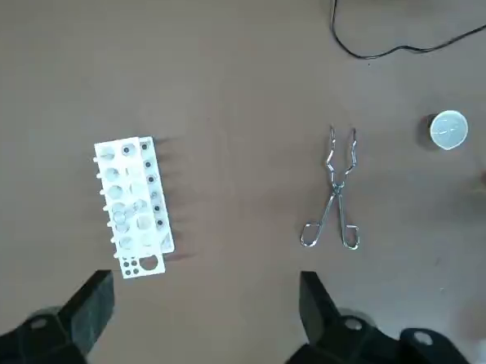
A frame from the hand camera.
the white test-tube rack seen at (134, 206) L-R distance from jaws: left: 0.141m
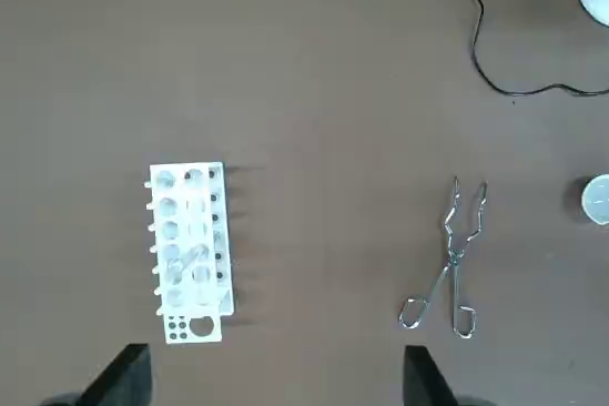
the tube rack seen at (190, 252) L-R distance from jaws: left: 0.135m
